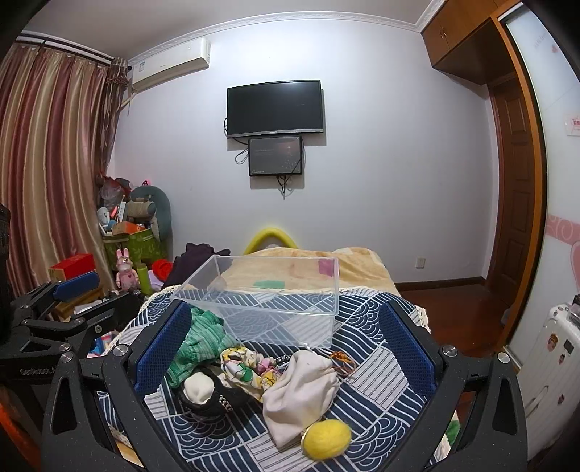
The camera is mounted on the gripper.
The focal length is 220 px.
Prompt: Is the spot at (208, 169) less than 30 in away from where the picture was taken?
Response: No.

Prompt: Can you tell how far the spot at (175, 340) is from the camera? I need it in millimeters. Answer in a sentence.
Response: From the viewpoint of this photo, the spot at (175, 340) is 90 mm away.

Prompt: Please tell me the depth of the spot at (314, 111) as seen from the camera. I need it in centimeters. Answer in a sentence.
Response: The spot at (314, 111) appears at a camera distance of 142.1 cm.

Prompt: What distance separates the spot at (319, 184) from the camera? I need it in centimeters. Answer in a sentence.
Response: The spot at (319, 184) lies at roughly 161.7 cm from the camera.

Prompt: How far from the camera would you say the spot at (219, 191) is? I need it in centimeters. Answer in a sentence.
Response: In camera coordinates, the spot at (219, 191) has a depth of 171.1 cm.

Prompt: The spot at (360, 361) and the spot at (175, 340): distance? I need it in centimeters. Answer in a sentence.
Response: The Euclidean distance from the spot at (360, 361) to the spot at (175, 340) measures 26.1 cm.

